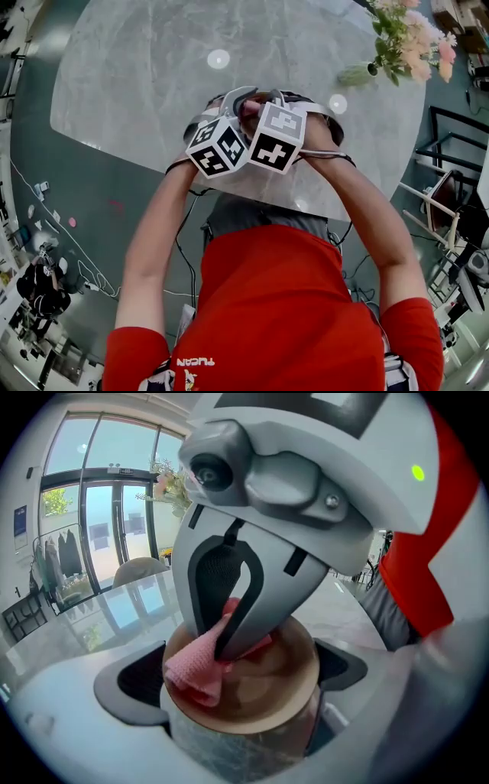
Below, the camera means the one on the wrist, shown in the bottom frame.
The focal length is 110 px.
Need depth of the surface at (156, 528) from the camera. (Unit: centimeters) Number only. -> 233.4
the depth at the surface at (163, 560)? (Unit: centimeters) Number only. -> 263.0
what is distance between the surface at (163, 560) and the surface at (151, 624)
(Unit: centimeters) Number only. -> 316.3
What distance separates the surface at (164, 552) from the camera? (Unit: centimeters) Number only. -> 257.0
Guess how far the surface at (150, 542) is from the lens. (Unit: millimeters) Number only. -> 2288
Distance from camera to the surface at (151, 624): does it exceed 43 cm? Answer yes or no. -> No
